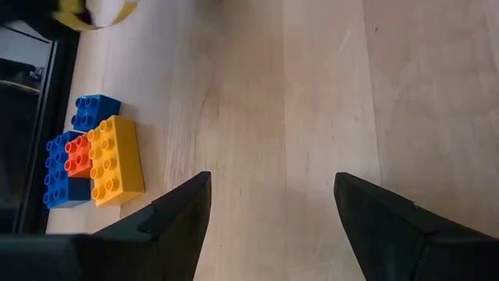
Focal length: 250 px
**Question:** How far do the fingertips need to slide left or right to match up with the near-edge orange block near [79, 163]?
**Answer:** Left by 15 centimetres

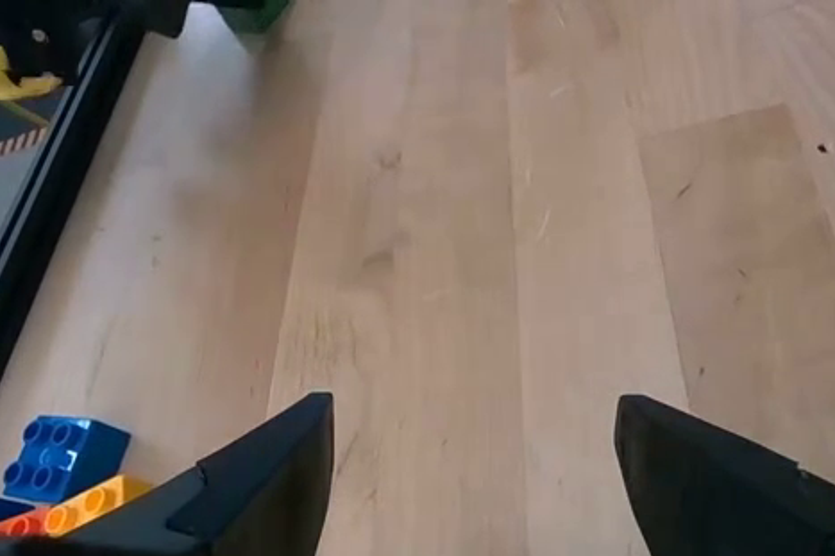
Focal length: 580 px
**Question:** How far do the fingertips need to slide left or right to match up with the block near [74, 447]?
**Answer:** Left by 14 centimetres

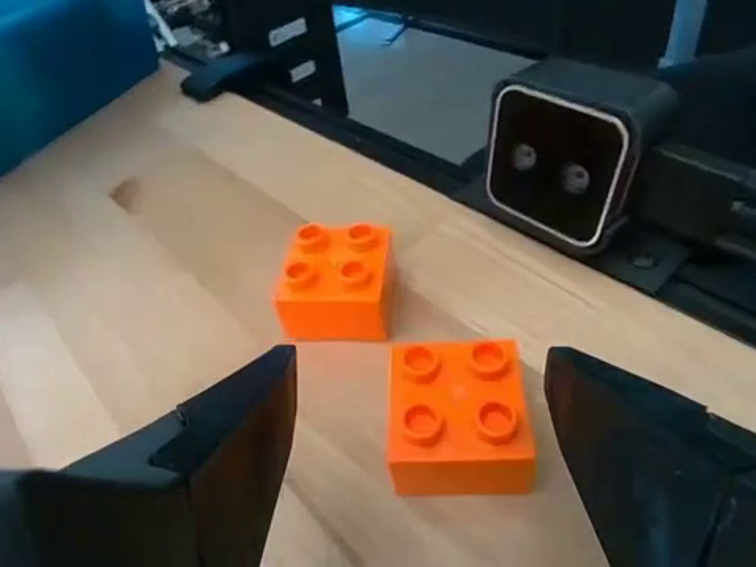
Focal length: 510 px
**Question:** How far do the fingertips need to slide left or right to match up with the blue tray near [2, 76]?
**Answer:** Left by 19 centimetres

